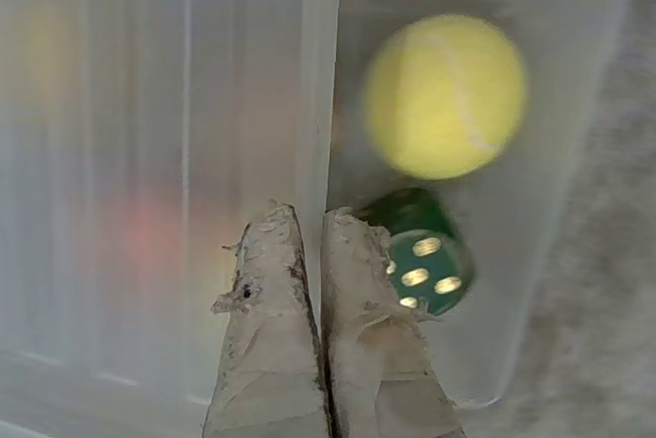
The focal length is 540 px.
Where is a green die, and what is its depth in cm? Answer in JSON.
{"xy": [423, 263], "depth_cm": 24.7}
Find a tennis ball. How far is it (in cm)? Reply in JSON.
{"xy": [444, 95], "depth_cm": 21.6}
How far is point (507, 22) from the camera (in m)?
0.254
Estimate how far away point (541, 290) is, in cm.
30.6
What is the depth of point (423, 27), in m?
0.219
